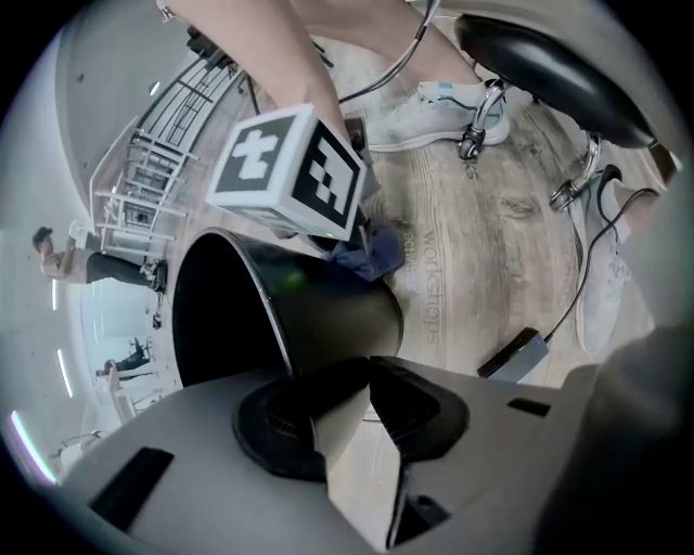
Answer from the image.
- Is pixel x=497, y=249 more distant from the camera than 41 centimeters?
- no
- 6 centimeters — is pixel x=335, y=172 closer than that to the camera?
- no
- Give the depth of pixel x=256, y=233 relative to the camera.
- The photo places pixel x=256, y=233 at a depth of 46 centimeters.
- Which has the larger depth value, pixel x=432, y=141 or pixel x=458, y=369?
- For pixel x=432, y=141 versus pixel x=458, y=369, the deeper object is pixel x=432, y=141.
